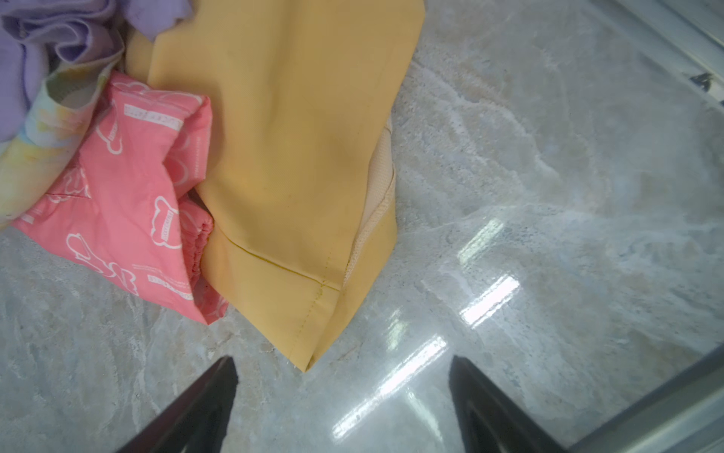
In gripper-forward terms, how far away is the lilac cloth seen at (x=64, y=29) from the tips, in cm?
That'd be 9.5 centimeters.
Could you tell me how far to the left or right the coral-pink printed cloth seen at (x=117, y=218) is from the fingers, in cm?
Something like 14.1 centimeters to the left.
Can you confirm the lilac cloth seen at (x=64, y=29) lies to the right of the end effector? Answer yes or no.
no
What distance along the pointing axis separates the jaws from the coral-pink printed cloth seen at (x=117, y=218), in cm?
Close to 8.5 centimeters.
